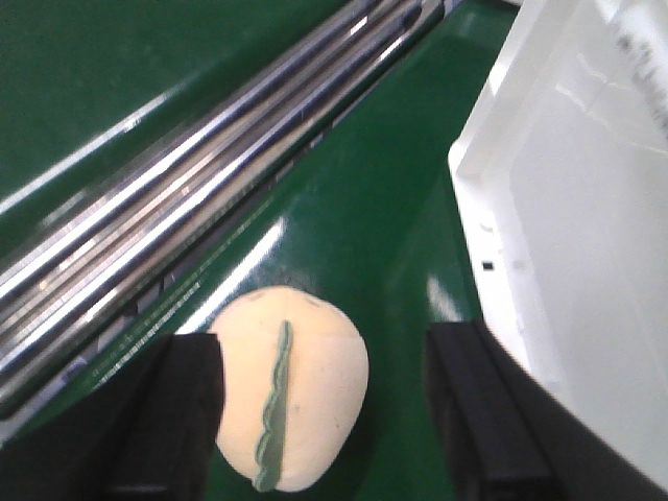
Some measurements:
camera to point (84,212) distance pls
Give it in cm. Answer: Point (84,212) sits about 35.1 cm away.
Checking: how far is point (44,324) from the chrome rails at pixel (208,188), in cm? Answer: Straight line: 12.9 cm.
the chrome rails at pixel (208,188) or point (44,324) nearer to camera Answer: Point (44,324) is closest.
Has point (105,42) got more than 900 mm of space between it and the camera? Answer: no
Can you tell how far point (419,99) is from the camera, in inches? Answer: Its depth is about 16.4 in.
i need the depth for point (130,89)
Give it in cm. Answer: Its depth is about 39.8 cm.
